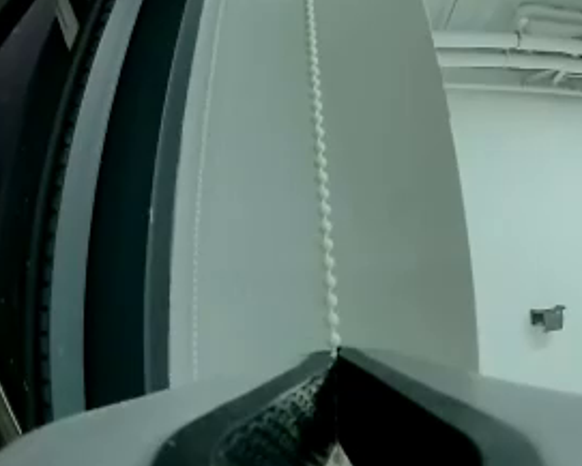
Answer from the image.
How far into the scene is the point at (20, 265), counting from the camera? [mm] 183 millimetres.
Of the two, the point at (280, 342) and the point at (535, 196), which one is farther back? The point at (535, 196).
Looking at this photo, what's the depth of the point at (518, 102)? [mm] 1701 millimetres.
camera to the point at (252, 149) distance pls
[mm] 253 millimetres.
Who's farther from the camera here, the point at (59, 192) or the point at (224, 351)? The point at (224, 351).
what is distance between the point at (224, 351) and the point at (20, 265)
[mm] 151 millimetres.
